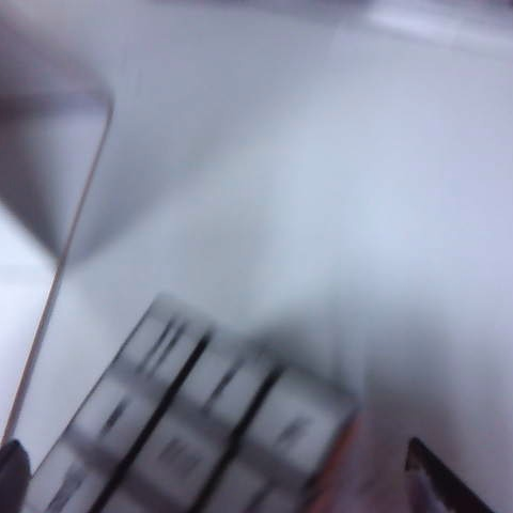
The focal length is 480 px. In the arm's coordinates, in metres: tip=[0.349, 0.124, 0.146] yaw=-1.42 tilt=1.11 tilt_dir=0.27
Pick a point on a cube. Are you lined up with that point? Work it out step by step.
Cube: at (191, 429)
Where the gripper would land if lowered vertically: (225, 450)
Offset right in the picture ~ -0.007 m
Offset up in the picture ~ 0.004 m
Picture right, in the arm's axes = (cos(yaw), sin(yaw)) = (cos(-1.42), sin(-1.42)) = (0.150, -0.989)
Picture up, in the arm's axes = (-sin(yaw), cos(yaw)) = (0.989, 0.150)
Move = offset right * picture right + offset up * picture up = -0.007 * (0.150, -0.989) + 0.004 * (0.989, 0.150) = (0.003, 0.008) m
Goal = tip + move = (0.349, 0.124) + (0.003, 0.008) = (0.352, 0.132) m
Distance to move = sqrt(0.003**2 + 0.008**2) = 0.009 m
Lined up (within 0.02 m)? 0.009 < 0.02, so yes
